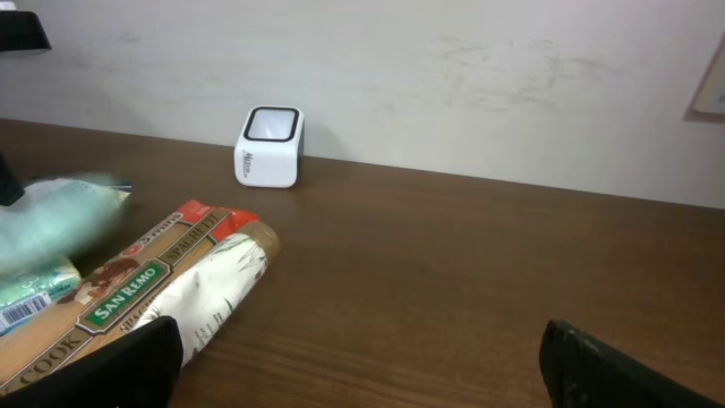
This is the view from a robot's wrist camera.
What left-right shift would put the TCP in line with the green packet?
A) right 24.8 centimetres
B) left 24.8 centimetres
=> B
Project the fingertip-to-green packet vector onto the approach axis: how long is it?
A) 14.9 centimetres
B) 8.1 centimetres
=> A
